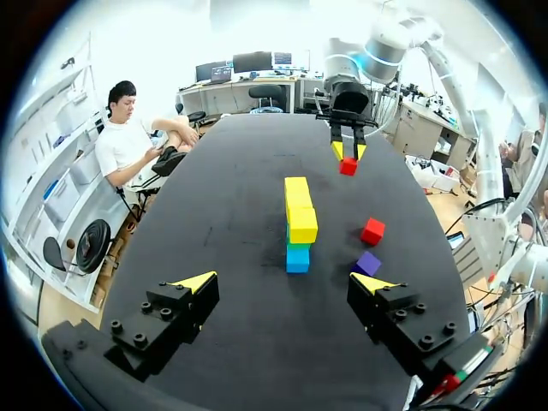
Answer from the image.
Q1. Answer this for the image: point (271, 316) closer to the camera than point (211, 260)? Yes or no?
A1. yes

Q2. depth from camera for point (430, 240)
Round it. Say it as you would aloud.
A2. twenty-eight centimetres

Q3. I need to know if point (288, 74) is closer than 500 centimetres to the camera. Yes or no?
A3. yes

Q4. Distance from point (288, 74) to point (211, 260)? Round it. Say it as you would aloud.
A4. two hundred eighty-seven centimetres

